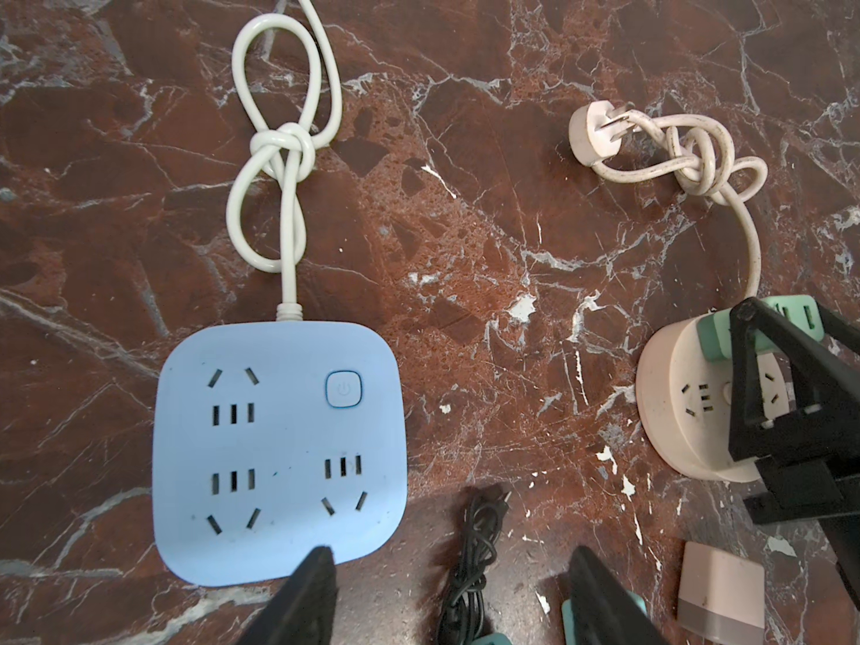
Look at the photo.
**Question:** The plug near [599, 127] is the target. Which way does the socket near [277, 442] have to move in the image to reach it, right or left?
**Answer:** right

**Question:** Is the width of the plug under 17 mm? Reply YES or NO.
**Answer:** NO

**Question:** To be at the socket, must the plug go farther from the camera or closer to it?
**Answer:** closer

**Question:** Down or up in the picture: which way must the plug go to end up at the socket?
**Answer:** down

